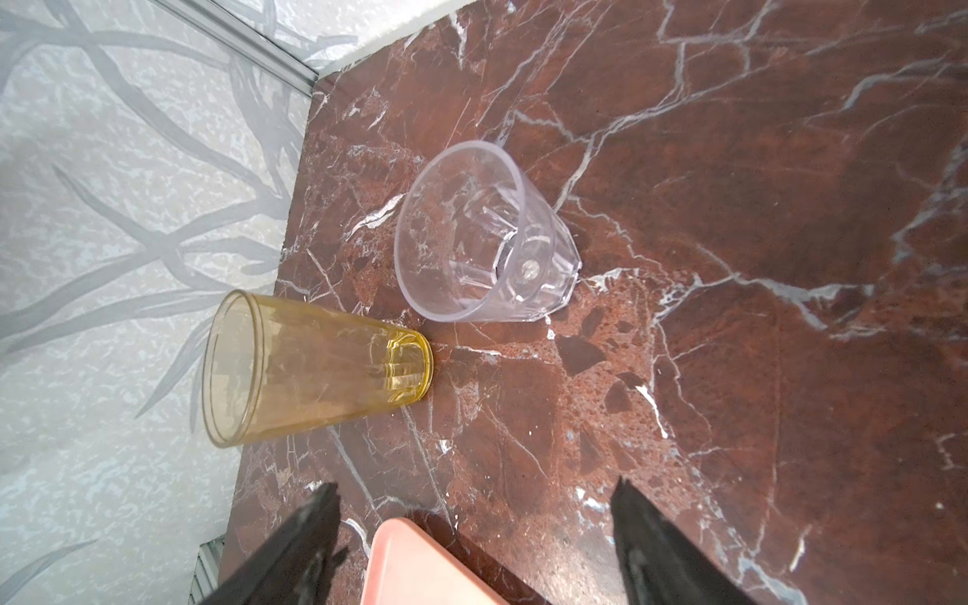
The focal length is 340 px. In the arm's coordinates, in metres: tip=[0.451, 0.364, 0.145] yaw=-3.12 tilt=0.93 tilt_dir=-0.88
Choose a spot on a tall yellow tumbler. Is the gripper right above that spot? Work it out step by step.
Tall yellow tumbler: at (304, 366)
Where the gripper would land: (614, 439)
Gap right in the picture ≈ -0.131 m
Gap up in the picture ≈ 0.040 m
Picture right, in the arm's axes = (cos(yaw), sin(yaw)) = (cos(-3.12), sin(-3.12)) = (-1.000, -0.022)
Picture up, in the arm's axes = (-sin(yaw), cos(yaw)) = (0.022, -1.000)
Move = gap right * picture right + gap up * picture up = -0.131 * (-1.000, -0.022) + 0.040 * (0.022, -1.000) = (0.132, -0.037) m
Target = tip + move = (0.451, 0.364) + (0.132, -0.037) = (0.583, 0.327) m
Distance to move = sqrt(0.132^2 + (-0.037)^2) = 0.137 m
Lined up (within 0.02 m)? 0.137 >= 0.02, so no
